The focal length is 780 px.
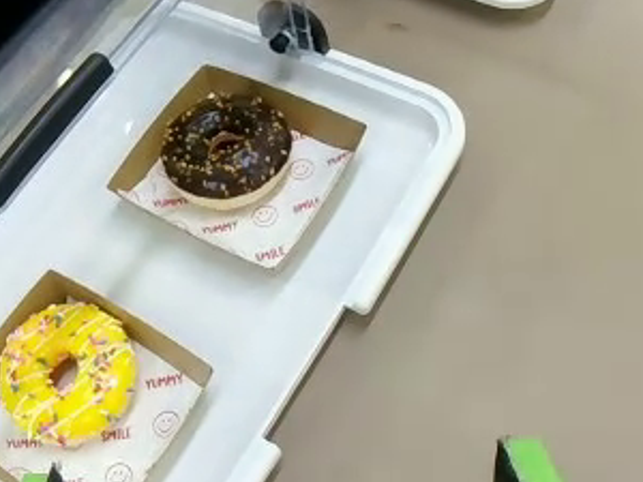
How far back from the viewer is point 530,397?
47.3 centimetres

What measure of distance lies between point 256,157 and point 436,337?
17.1 cm

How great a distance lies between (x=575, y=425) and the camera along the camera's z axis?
462 millimetres

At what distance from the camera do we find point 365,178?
0.551 metres

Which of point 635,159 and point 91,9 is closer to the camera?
point 91,9

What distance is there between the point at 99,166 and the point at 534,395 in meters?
0.358

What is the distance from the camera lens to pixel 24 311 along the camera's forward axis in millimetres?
494

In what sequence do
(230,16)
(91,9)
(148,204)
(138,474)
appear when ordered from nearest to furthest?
(91,9)
(138,474)
(148,204)
(230,16)

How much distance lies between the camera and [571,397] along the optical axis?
47.1 centimetres

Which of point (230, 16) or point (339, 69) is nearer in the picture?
point (339, 69)

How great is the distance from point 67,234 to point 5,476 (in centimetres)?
18.7

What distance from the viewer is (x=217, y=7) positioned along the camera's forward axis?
2.112 feet

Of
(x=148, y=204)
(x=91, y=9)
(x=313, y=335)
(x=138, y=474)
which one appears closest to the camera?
(x=91, y=9)

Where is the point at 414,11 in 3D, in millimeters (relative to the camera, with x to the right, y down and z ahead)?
(80, -192, 631)

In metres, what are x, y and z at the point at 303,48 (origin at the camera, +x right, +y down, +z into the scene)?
(-0.013, -0.148, 0.585)

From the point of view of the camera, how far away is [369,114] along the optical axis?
0.574 meters

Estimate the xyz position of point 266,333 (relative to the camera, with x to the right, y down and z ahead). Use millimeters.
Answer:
(-35, 60, 501)

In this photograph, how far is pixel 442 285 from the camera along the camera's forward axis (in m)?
0.513

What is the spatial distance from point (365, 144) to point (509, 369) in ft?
0.635

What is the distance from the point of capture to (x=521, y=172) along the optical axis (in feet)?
1.802

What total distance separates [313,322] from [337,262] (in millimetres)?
46

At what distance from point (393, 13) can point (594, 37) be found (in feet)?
0.561

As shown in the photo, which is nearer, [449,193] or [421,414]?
[421,414]
